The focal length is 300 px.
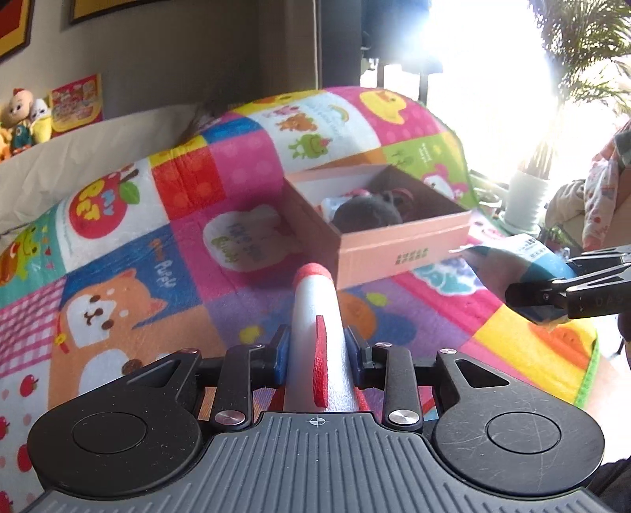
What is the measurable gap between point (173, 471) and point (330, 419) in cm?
3.7

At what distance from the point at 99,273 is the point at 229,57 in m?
1.080

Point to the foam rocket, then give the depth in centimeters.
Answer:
[316, 315], 13.7 centimeters

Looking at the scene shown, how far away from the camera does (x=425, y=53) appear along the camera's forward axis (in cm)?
137.7

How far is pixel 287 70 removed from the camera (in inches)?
28.00

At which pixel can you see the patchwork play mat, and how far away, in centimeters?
(138, 276), 34.0 centimeters

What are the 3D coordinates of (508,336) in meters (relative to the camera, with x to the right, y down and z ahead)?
(0.197, 0.078, 0.256)

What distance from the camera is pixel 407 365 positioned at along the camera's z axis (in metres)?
0.087

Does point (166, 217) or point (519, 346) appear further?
point (166, 217)

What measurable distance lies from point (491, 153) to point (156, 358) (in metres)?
2.606

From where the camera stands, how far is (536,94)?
4.181ft

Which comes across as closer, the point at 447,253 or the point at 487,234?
the point at 447,253

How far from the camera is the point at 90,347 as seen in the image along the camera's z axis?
0.759 feet

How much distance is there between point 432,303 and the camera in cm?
30.4

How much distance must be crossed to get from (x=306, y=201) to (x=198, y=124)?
2.394 feet

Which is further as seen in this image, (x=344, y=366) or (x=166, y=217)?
(x=166, y=217)

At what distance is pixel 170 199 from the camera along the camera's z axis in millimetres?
406

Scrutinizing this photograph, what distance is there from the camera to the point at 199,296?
310 millimetres

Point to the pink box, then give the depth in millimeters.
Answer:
[394,244], 316 millimeters

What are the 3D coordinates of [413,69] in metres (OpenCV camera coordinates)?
(0.563, -1.141, 1.422)
